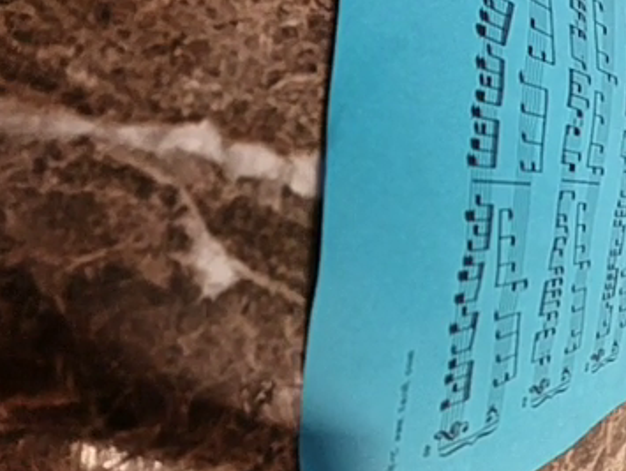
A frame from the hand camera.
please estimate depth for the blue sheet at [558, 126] 12.8 cm
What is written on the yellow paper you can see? The paper is blue; it has printed sheet music.
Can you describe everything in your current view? A bright blue sheet of paper printed with black music notation fills the right side of the view, turned so that its staves run up and down. It lies on a brown, mottled, stone-like surface with whitish veins, which fills the left side. The lower left is darker, with a shiny highlight near the bottom edge.
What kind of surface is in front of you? It is a brown, marble-like surface with pale veins.
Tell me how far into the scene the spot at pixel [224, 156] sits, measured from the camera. 7.2 cm
